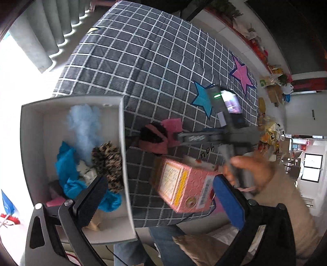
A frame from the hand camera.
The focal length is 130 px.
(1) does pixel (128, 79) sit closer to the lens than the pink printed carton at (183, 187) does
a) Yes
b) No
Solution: b
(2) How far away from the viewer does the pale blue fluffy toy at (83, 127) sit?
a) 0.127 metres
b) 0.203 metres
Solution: b
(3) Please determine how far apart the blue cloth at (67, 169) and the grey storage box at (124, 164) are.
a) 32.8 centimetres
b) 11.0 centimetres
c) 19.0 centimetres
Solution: b
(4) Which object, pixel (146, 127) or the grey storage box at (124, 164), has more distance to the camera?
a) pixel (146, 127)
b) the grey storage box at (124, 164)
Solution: a
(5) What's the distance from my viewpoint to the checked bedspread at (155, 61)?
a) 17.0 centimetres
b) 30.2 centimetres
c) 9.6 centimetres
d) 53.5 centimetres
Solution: b
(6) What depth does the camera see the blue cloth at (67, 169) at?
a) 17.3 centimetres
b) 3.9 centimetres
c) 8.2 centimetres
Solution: a
